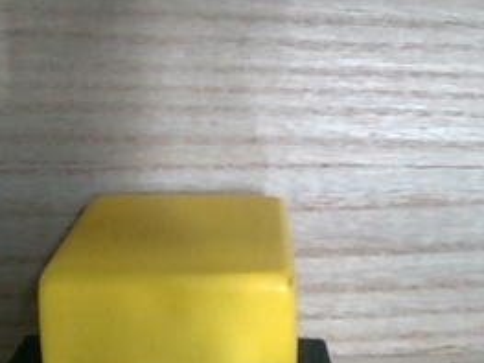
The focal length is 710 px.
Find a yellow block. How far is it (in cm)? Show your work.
Position in the image: (170, 317)
Endpoints: (43, 347), (295, 347)
Size in the image = 295 - 43 = 252 px
Physical size ≈ 4.9 cm
Depth = focal length × physical size / size in the image = 710 × 4.9 / 252 = 13.8 cm
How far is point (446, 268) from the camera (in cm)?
19.5
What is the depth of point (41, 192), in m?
0.183
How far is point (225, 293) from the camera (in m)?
0.138
